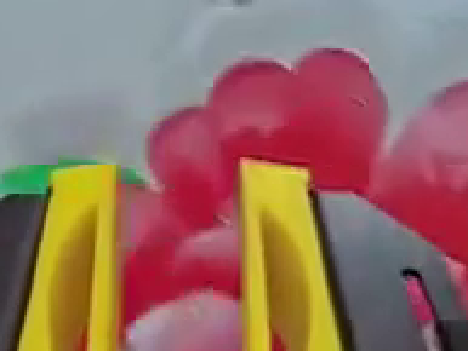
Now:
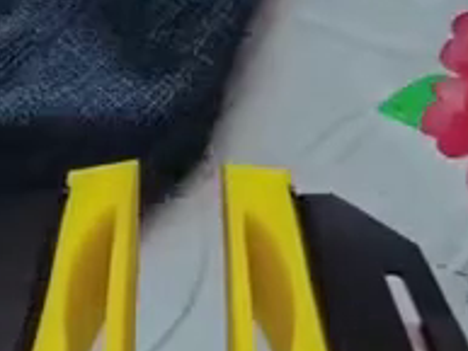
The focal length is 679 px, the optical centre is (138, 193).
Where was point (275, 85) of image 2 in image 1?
out of view
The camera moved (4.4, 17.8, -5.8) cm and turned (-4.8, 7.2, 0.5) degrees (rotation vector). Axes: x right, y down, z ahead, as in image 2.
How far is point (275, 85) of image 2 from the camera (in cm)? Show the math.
Same point in image 1: out of view, so can't triangulate
Estimated depth ≈ 21.6 cm
